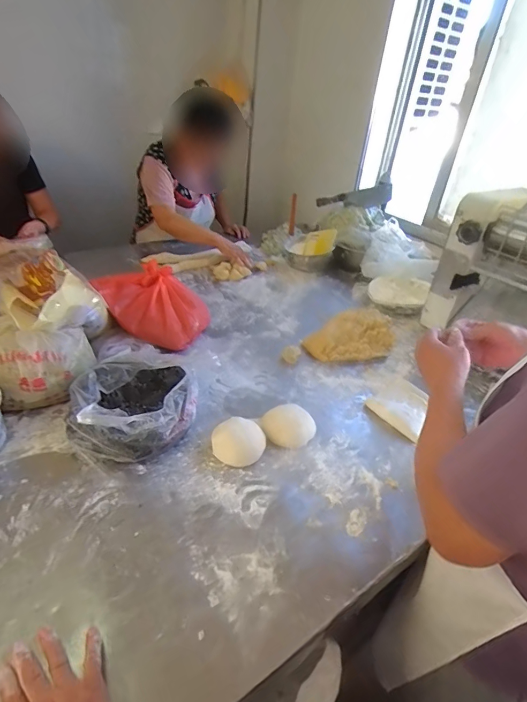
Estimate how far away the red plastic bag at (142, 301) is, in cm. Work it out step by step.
Edge pixels: (109, 275), (183, 350)
Real size ≈ 29.3 cm
Size in pixels = √((183 - 109)² + (350 - 275)²) = 105 px
Focal length ≈ 410 px
Depth = focal length × real size / size in pixels = 410 × 29.3 / 105 = 114.4 cm
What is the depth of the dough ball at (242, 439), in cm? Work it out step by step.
Edge pixels: (211, 442), (266, 442)
Real size ≈ 10.8 cm
Size in pixels = 266 - 211 = 55 px
Depth = focal length × real size / size in pixels = 410 × 10.8 / 55 = 80.5 cm
